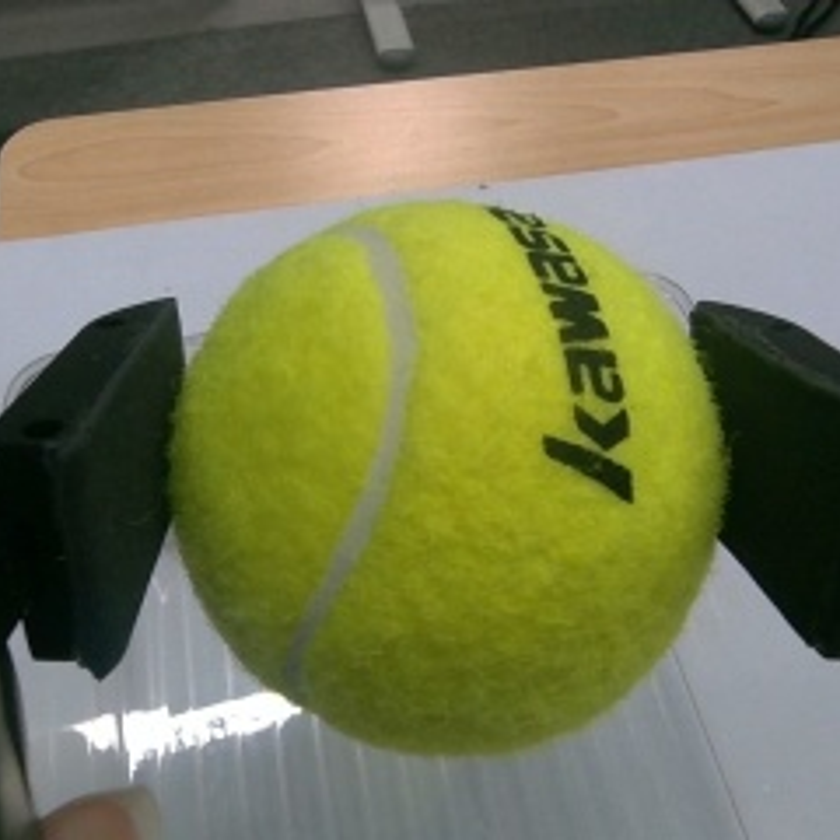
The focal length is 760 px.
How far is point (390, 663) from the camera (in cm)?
6.5
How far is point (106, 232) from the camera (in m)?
0.294
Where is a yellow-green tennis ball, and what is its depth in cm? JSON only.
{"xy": [449, 484], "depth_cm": 6.0}
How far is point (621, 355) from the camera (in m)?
0.065
